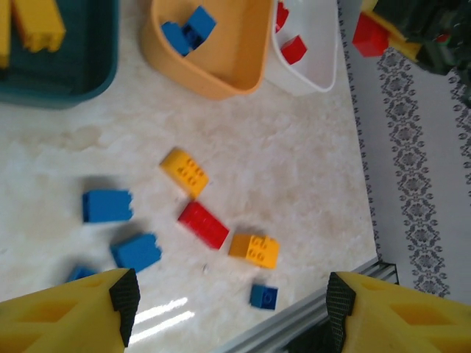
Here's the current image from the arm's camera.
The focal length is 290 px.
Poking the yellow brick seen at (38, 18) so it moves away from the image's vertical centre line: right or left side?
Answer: right
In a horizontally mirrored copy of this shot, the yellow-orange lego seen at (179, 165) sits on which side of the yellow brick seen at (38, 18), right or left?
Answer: left
